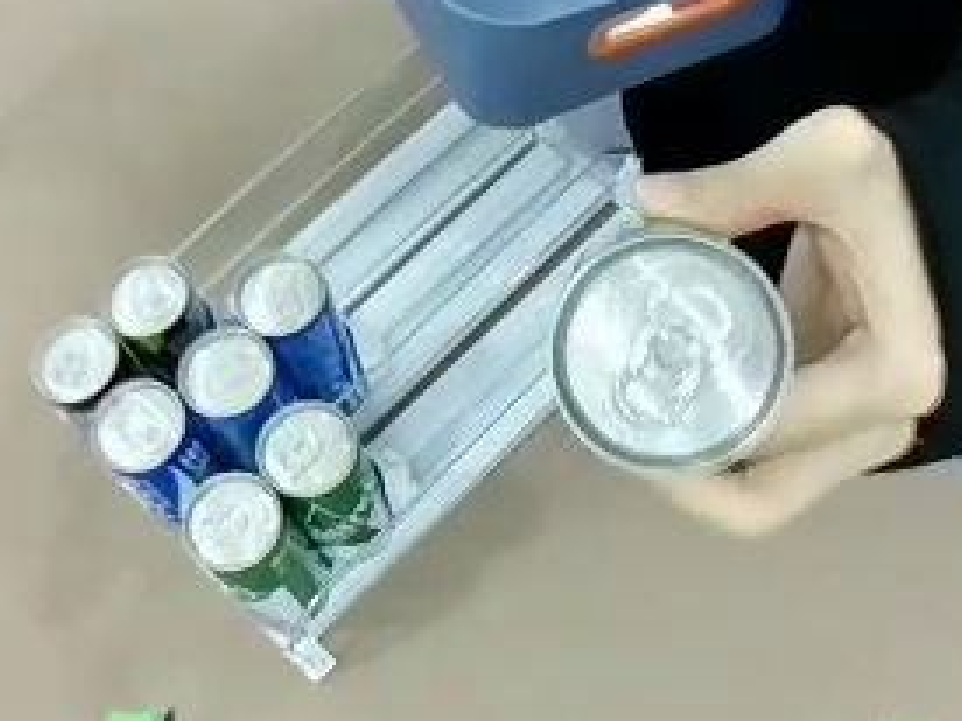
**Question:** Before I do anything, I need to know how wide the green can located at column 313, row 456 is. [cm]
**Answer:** about 4.8 cm

